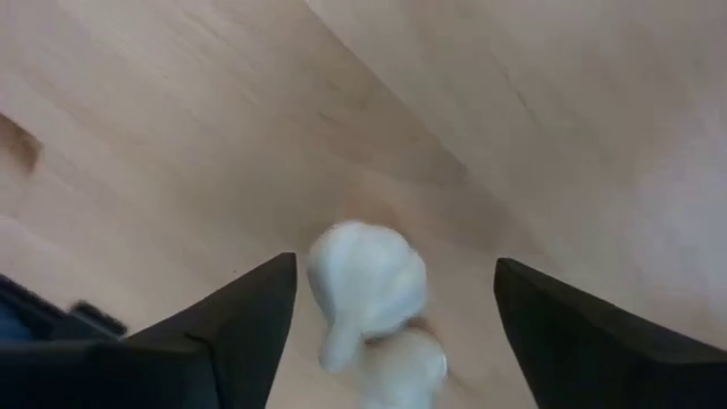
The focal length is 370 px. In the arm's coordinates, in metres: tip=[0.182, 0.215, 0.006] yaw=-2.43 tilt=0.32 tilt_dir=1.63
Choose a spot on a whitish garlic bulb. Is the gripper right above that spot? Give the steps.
Whitish garlic bulb: pixel (364, 285)
Going straight down, the gripper lands at: (400, 269)
Gap right in the picture ≈ -0.009 m
Gap up in the picture ≈ 0.003 m
Picture right, in the arm's axes = (cos(yaw), sin(yaw)) = (cos(-2.43), sin(-2.43)) = (-0.757, -0.653)
Picture up, in the arm's axes = (-sin(yaw), cos(yaw)) = (0.653, -0.757)
Move = gap right × picture right + gap up × picture up = -0.009 × (-0.757, -0.653) + 0.003 × (0.653, -0.757) = (0.009, 0.004) m
Target = tip + move = (0.182, 0.215) + (0.009, 0.004) = (0.191, 0.219) m
Distance to move = √(0.009² + 0.004²) = 0.010 m
Lined up (within 0.02 m)? 0.010 < 0.02, so yes
